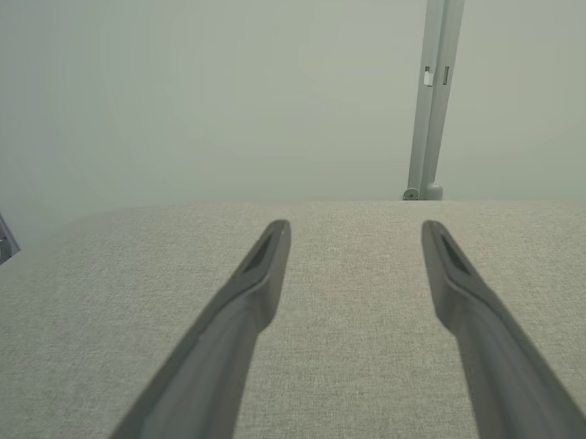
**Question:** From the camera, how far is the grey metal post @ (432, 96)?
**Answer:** about 0.631 m

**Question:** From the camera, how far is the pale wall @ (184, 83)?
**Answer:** about 0.664 m

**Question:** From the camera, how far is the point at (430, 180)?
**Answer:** about 0.728 m

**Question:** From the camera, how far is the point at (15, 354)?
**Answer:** about 0.269 m

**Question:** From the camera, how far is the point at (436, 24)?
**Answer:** about 0.560 m

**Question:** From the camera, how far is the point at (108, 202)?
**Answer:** about 0.822 m

